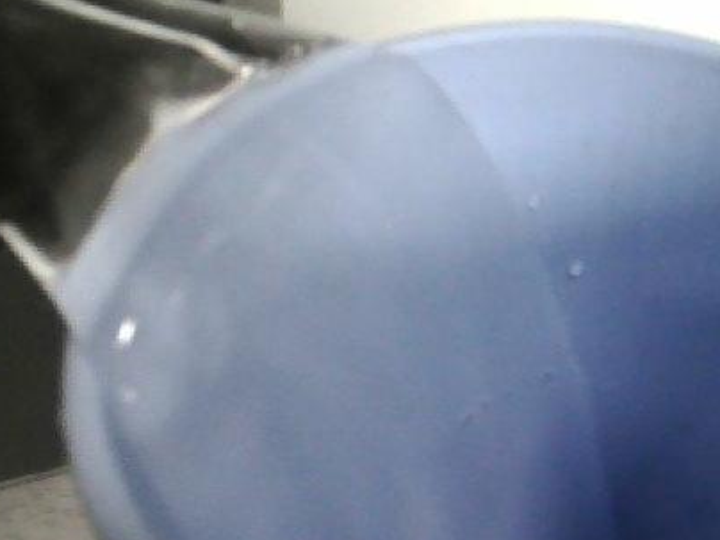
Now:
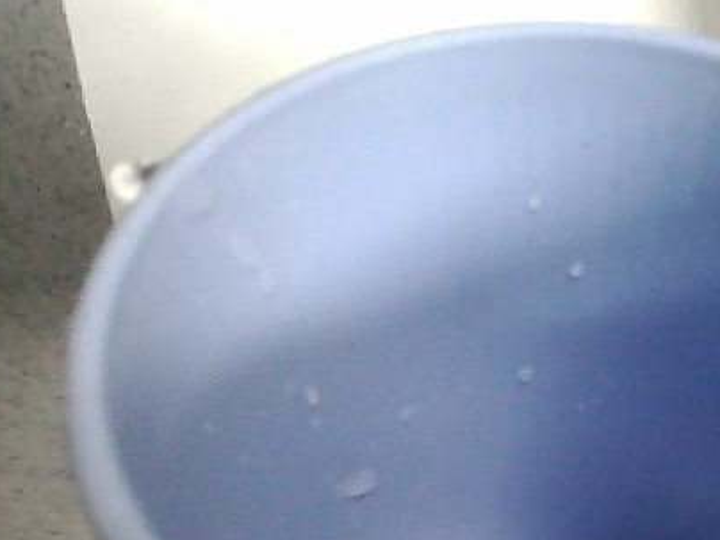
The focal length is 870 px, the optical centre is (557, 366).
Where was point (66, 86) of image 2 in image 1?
out of view
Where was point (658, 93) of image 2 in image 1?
moved
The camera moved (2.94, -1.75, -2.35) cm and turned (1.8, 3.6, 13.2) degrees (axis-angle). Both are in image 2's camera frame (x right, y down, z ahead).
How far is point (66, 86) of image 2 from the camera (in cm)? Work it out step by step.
Same point in image 1: out of view, so can't triangulate
Depth by eye ≈ 37.5 cm
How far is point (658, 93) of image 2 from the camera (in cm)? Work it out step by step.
Same point in image 1: it moved, so can't triangulate
Depth by eye ≈ 11.3 cm
